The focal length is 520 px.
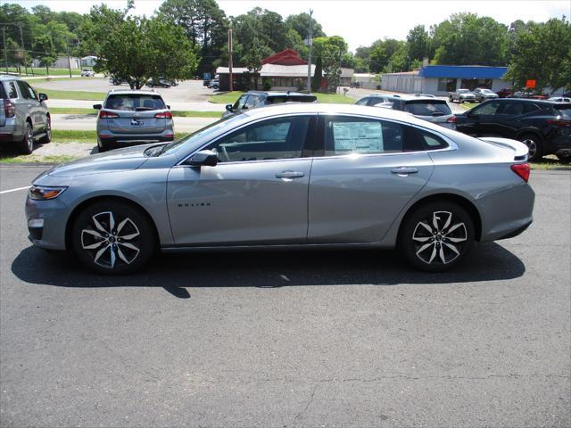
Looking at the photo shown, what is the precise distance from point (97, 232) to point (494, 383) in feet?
11.7

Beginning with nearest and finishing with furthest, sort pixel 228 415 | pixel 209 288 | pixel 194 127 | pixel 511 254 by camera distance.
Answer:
pixel 228 415 < pixel 209 288 < pixel 511 254 < pixel 194 127

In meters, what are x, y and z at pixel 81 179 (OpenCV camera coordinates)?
(-1.89, -0.32, 4.83)

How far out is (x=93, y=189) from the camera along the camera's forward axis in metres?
4.76

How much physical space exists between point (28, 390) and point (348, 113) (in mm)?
3558

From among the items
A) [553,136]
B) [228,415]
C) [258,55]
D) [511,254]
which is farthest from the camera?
[258,55]

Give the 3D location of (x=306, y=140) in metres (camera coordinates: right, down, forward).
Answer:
(0.20, -0.71, 5.02)

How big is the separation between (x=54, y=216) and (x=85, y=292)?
0.78 m

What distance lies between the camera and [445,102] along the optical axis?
13773 millimetres

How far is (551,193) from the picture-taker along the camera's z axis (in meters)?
9.50

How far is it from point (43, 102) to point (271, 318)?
13.0 metres

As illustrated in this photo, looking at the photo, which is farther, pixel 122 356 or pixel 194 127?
pixel 194 127

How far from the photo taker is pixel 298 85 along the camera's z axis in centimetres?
7419

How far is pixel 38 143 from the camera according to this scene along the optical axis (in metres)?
15.0

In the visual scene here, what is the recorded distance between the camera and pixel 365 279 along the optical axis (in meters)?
5.05

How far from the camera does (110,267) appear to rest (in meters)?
4.93

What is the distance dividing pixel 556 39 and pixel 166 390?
44991 mm

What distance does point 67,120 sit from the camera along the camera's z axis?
2181cm

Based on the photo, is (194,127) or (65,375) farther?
(194,127)

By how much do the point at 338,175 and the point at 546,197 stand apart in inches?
232

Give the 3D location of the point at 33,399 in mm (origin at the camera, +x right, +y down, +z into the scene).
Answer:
(-1484, 1095, 3076)

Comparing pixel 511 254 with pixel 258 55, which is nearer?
pixel 511 254

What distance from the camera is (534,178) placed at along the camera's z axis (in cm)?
1113
